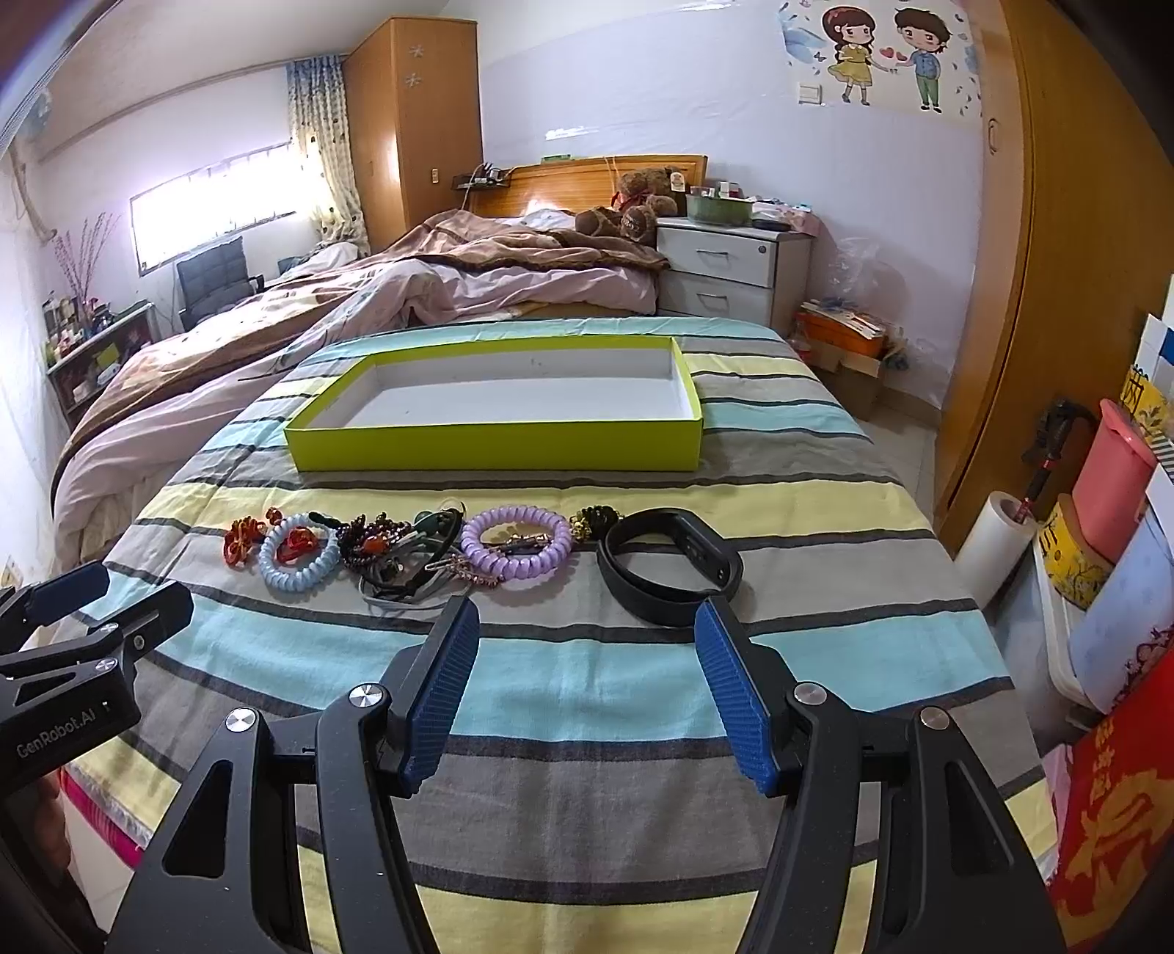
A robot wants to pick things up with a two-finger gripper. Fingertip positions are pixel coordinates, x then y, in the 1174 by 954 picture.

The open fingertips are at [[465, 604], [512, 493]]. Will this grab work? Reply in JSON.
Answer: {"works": true}

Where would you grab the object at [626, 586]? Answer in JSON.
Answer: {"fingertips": [[475, 612], [558, 491]]}

